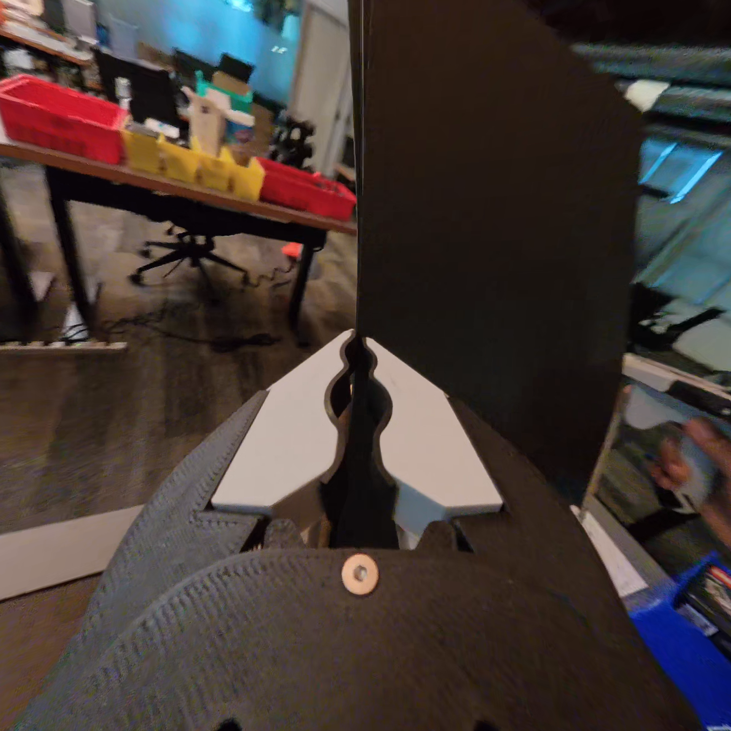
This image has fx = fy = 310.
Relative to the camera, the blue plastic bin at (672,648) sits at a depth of 408 millimetres.
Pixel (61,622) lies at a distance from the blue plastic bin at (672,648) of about 712 millimetres.
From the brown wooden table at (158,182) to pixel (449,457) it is 1307 millimetres.
